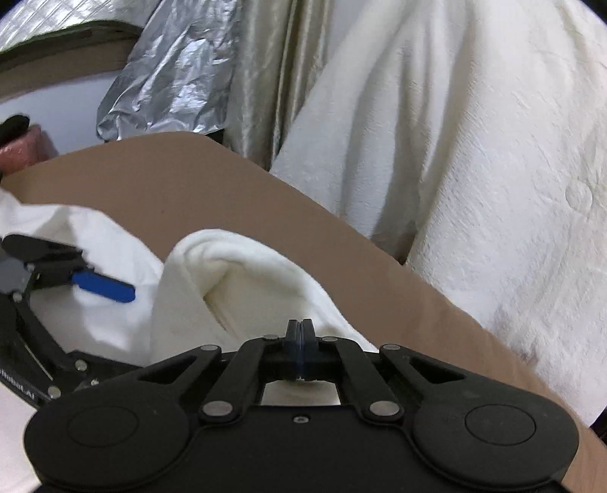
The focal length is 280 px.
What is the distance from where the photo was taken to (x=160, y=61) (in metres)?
0.567

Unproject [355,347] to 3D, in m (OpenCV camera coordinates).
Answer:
(0.019, 0.027, 0.093)

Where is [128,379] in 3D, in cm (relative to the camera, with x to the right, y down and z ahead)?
(-4.7, 3.1, 6.4)

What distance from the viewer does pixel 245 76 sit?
2.236 ft

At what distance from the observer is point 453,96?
32.7 cm

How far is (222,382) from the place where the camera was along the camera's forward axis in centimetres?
6.9

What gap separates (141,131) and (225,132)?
271 millimetres

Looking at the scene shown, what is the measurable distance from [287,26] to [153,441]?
0.976 m

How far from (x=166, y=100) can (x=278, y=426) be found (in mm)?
865

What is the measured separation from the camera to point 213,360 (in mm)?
82

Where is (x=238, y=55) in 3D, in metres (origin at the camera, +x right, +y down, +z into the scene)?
(-0.182, -0.634, 0.656)

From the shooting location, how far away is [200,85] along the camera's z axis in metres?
0.671

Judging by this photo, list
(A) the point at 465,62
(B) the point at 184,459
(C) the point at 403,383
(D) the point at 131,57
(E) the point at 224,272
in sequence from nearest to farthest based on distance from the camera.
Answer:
(B) the point at 184,459, (C) the point at 403,383, (E) the point at 224,272, (A) the point at 465,62, (D) the point at 131,57

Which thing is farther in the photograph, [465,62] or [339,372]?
[465,62]

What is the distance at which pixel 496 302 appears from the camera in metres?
0.371

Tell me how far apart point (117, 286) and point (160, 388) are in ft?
0.464

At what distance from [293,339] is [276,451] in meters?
0.059

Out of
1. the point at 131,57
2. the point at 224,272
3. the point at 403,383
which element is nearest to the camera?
the point at 403,383

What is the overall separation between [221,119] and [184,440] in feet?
2.996

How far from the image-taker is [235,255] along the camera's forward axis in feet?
0.511

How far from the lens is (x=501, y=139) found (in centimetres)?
30.2

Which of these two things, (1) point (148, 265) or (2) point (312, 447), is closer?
(2) point (312, 447)

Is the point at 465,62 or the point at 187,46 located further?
the point at 187,46
